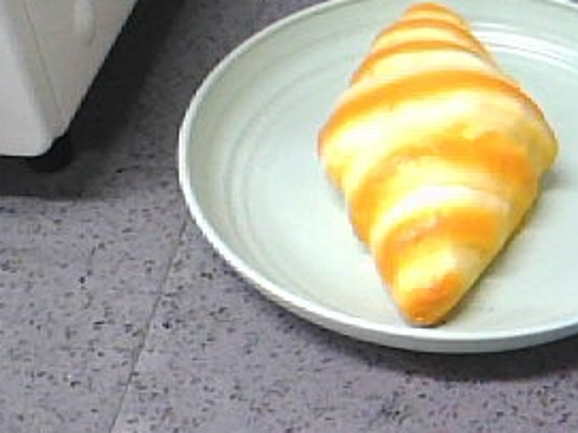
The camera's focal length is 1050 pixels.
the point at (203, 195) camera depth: 369mm
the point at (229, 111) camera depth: 404mm
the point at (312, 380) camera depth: 336mm
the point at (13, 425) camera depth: 335mm
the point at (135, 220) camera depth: 397mm
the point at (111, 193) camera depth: 409mm
